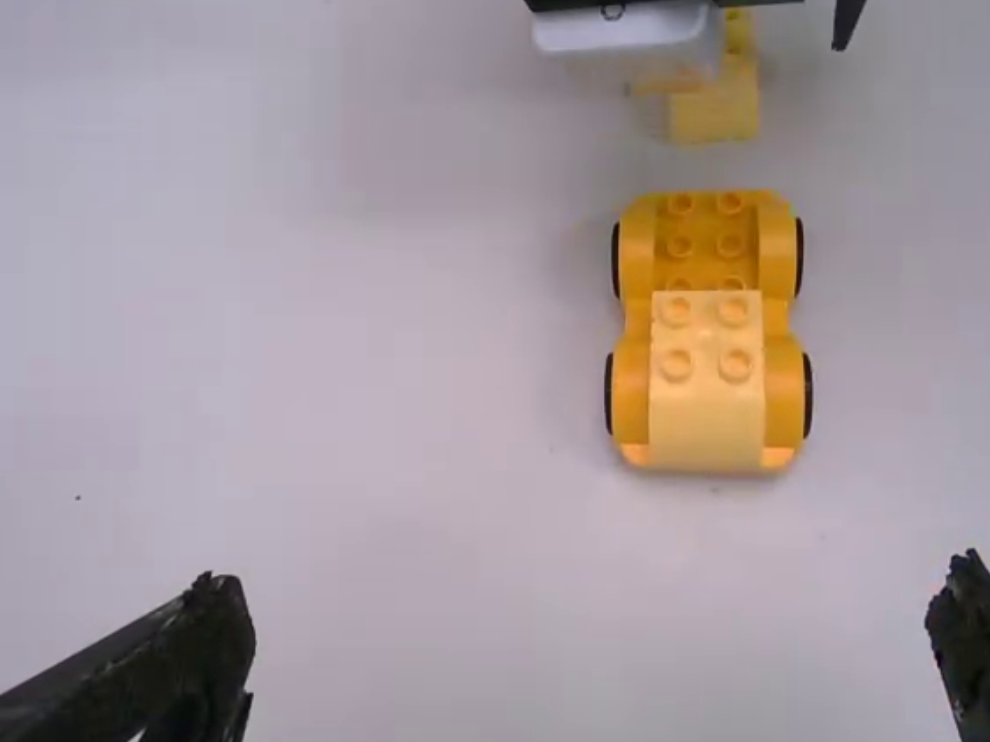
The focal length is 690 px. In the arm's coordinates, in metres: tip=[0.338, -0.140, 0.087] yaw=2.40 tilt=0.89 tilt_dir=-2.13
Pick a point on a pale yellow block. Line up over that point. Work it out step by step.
Pale yellow block: pixel (705, 420)
Where the gripper would land: (673, 640)
Error right in the image ≈ 0.015 m
Error up in the image ≈ 0.056 m
Image right, in the arm's axes = (cos(yaw), sin(yaw)) = (cos(2.40), sin(2.40)) = (-0.737, 0.675)
Image up, in the arm's axes = (-sin(yaw), cos(yaw)) = (-0.675, -0.737)
Move = error right * image right + error up * image up = 0.015 * (-0.737, 0.675) + 0.056 * (-0.675, -0.737) = (-0.049, -0.031) m
New position = tip + move = (0.338, -0.140) + (-0.049, -0.031) = (0.289, -0.171) m
Length of the move = sqrt((-0.049)^2 + (-0.031)^2) = 0.058 m
Lined up before the move (within 0.02 m)? 0.058 >= 0.02, so no
